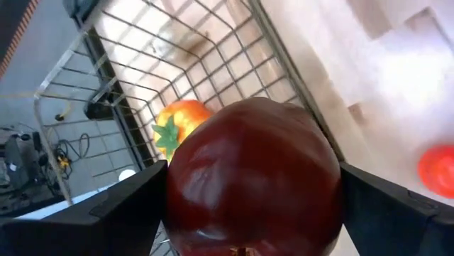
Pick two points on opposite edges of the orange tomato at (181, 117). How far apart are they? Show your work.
Physical size ~ 6.9 cm
Endpoints: (156, 146), (197, 100)
Size in pixels = sqrt((197 - 156)**2 + (146 - 100)**2) = 62 px
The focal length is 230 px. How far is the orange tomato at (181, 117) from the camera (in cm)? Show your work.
Depth = focal length * physical size / size in pixels = 230 * 6.9 / 62 = 25.6 cm
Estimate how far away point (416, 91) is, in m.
0.19
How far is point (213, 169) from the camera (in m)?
0.08
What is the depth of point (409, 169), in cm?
20.2
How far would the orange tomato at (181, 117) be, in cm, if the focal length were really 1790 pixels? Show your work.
Depth = focal length * physical size / size in pixels = 1790 * 6.9 / 62 = 199.2 cm
